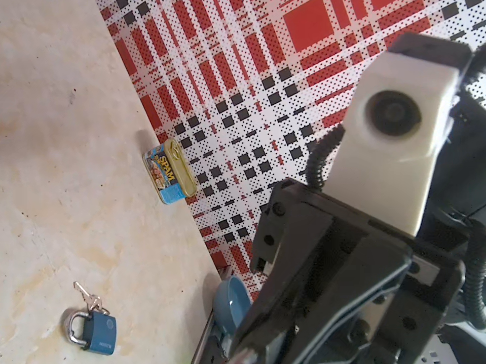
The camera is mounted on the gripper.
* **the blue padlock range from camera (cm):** 35.0
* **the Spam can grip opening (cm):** 6.8
